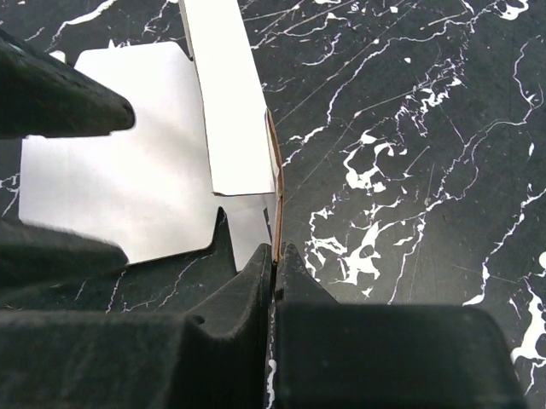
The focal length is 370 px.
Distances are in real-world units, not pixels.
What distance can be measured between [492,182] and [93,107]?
0.721 feet

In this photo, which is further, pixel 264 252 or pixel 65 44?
pixel 65 44

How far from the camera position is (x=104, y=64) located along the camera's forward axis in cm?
25.7

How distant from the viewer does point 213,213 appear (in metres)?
0.214

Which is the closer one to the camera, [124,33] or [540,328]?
[540,328]

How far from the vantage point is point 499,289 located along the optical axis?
198 millimetres

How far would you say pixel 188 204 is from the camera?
0.707ft

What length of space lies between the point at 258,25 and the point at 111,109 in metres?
0.170

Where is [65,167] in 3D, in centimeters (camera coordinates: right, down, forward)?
(-12.3, -2.2, 22.6)

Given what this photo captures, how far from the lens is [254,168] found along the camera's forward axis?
12.7 cm

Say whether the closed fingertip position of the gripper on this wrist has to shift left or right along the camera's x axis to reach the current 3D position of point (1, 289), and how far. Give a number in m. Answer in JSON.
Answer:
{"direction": "left", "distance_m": 0.073}

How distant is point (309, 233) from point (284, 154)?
5.3cm

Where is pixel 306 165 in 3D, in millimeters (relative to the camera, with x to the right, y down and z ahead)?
(21, -24, 228)

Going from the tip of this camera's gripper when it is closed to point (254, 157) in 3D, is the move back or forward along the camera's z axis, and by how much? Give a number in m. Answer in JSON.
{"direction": "back", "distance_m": 0.021}

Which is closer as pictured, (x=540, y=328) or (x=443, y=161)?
(x=540, y=328)

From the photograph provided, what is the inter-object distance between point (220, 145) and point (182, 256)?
3.93 inches

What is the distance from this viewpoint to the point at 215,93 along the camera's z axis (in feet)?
0.446

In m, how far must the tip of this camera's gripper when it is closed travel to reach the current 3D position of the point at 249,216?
0.065

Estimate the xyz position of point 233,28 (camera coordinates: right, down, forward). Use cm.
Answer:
(-1.6, -7.3, 15.5)

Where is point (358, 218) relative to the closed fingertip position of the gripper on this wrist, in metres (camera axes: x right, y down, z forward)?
(0.049, -0.011, 0.066)

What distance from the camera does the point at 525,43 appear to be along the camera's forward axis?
0.860 feet

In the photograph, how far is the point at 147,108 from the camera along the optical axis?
24.1 centimetres

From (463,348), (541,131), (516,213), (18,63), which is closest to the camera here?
(463,348)

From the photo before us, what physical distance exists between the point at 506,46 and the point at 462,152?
0.103 metres

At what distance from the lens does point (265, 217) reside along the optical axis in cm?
21.2

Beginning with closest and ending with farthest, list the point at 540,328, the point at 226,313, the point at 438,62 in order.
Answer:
the point at 226,313, the point at 540,328, the point at 438,62

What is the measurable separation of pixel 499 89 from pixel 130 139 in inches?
9.79
